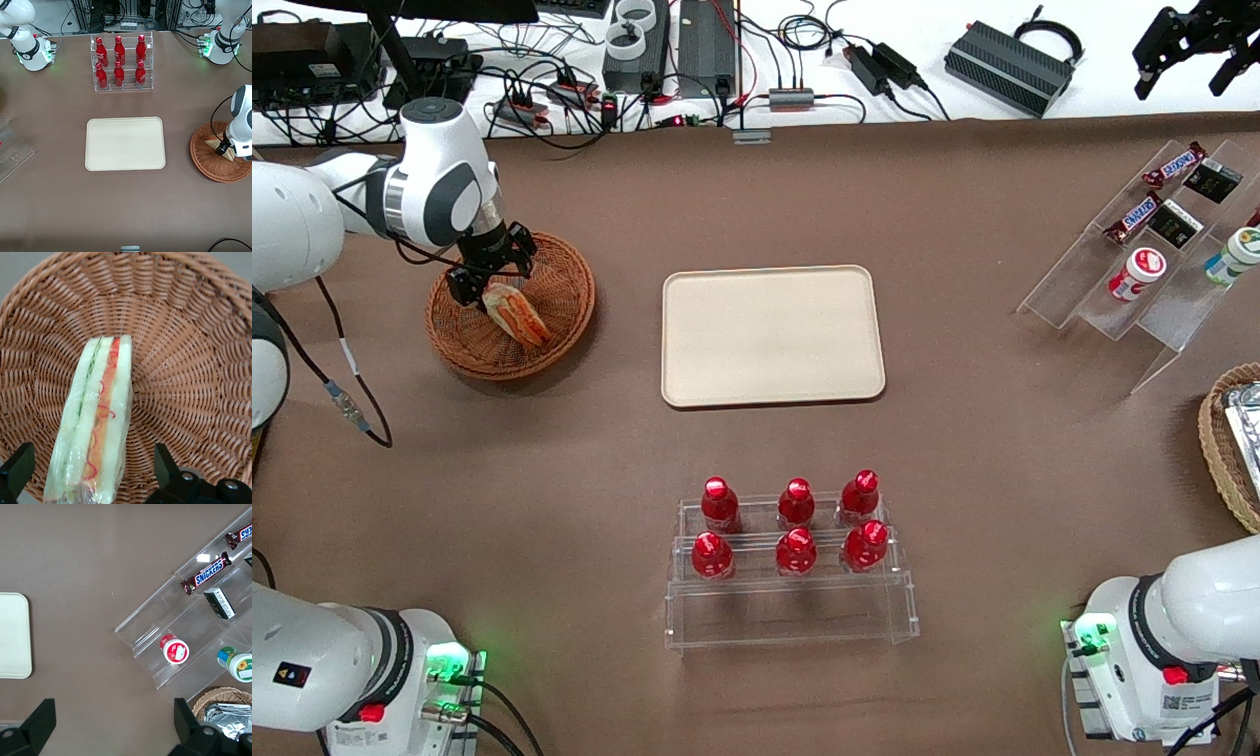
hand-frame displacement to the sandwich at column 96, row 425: right 1 mm; up 19 mm; back 5 mm
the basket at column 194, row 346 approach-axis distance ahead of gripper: 64 mm
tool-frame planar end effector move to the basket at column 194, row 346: right 100 mm; up 79 mm
